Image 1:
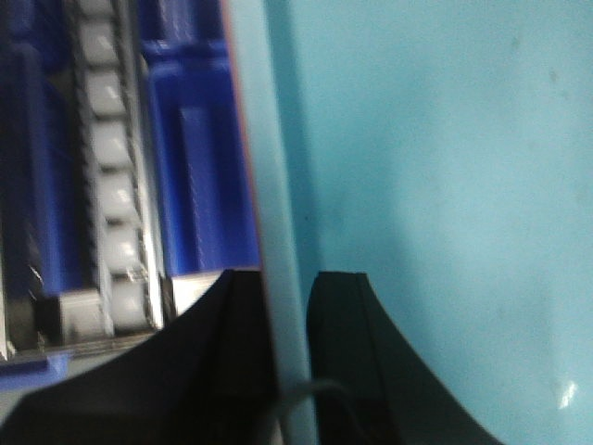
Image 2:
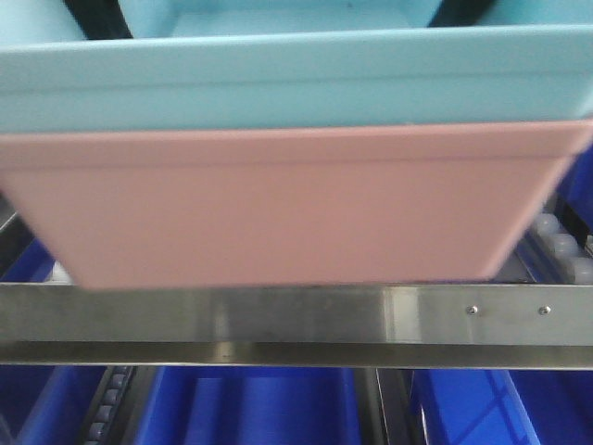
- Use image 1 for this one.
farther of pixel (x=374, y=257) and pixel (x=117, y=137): Pixel (x=117, y=137)
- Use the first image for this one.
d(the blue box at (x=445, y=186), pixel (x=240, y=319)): 11 cm
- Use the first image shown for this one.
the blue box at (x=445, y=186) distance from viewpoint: 17 cm
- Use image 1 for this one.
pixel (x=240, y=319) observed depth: 9 cm
